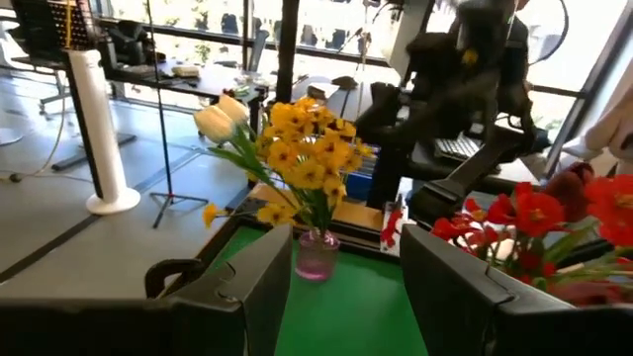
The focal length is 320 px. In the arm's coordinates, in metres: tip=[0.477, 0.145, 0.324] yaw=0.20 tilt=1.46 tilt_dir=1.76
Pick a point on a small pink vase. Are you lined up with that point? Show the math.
Small pink vase: at (316, 254)
Where the gripper would land if it went straight down: below the picture
Error right in the picture ≈ 0.013 m
Error up in the picture ≈ 0.312 m
Picture right, in the arm's axes = (cos(yaw), sin(yaw)) = (cos(0.20), sin(0.20)) = (0.980, 0.199)
Picture up, in the arm's axes = (-sin(yaw), cos(yaw)) = (-0.199, 0.980)
Move = error right × picture right + error up × picture up = 0.013 × (0.980, 0.199) + 0.312 × (-0.199, 0.980) = (-0.049, 0.308) m
Goal = tip + move = (0.477, 0.145) + (-0.049, 0.308) = (0.428, 0.453) m
Distance to move = √((-0.049)² + 0.308²) = 0.312 m
Lined up (within 0.02 m)? 0.312 ≥ 0.02, so no
